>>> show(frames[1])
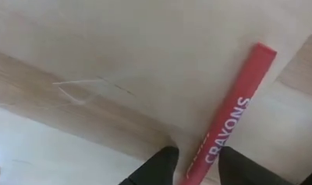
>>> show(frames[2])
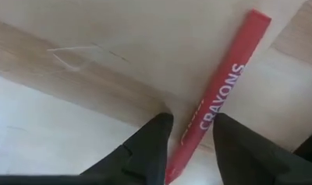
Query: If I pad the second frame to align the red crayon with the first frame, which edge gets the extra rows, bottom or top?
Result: Top
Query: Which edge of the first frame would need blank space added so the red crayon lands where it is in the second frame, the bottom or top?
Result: Bottom
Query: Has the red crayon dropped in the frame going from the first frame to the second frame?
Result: No
